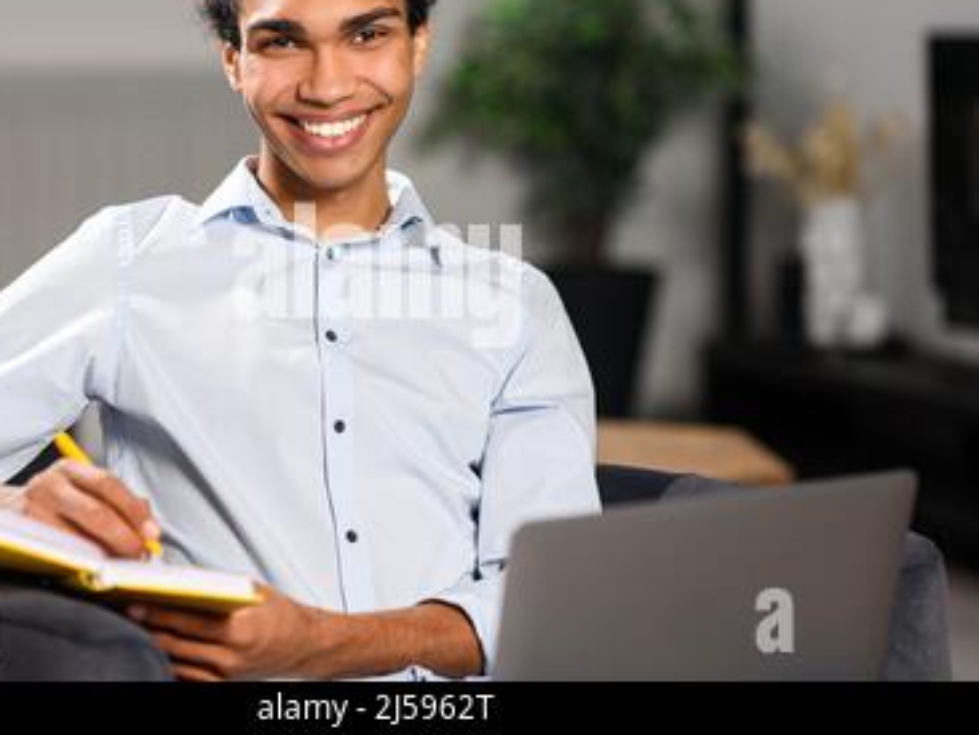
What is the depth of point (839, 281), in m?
4.95
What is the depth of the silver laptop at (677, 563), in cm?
136.5
